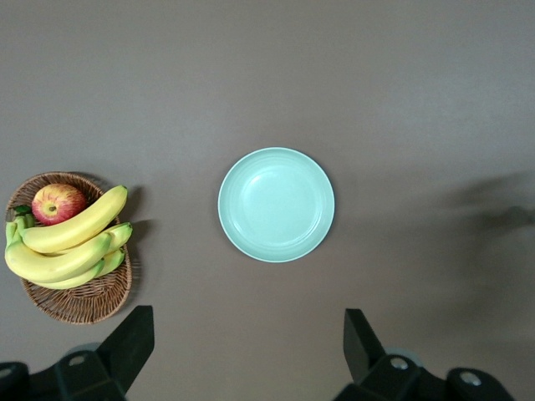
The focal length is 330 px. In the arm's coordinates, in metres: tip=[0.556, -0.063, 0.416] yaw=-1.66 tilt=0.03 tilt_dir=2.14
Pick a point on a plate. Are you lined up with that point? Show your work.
Plate: at (276, 202)
Spot straight below the gripper: (270, 214)
Offset right in the picture ≈ 0.011 m
Offset up in the picture ≈ 0.021 m
Picture right, in the arm's axes = (cos(yaw), sin(yaw)) = (cos(-1.66), sin(-1.66)) = (-0.089, -0.996)
Picture up, in the arm's axes = (-sin(yaw), cos(yaw)) = (0.996, -0.089)
Move = offset right × picture right + offset up × picture up = 0.011 × (-0.089, -0.996) + 0.021 × (0.996, -0.089) = (0.020, -0.013) m
Target = tip + move = (0.556, -0.063) + (0.020, -0.013) = (0.576, -0.076) m
Distance to move = √(0.020² + (-0.013)²) = 0.024 m
Lined up (within 0.02 m)? 0.024 ≥ 0.02, so no
